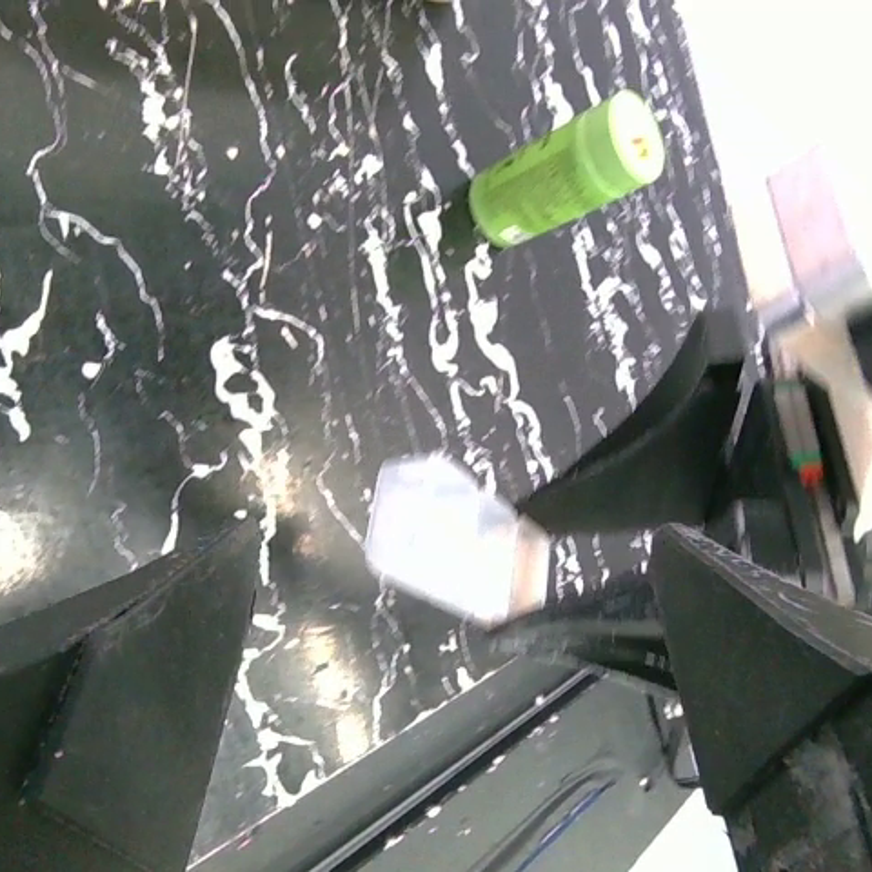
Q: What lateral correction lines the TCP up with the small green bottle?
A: right 7.5 centimetres
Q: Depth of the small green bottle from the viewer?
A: ~36.5 centimetres
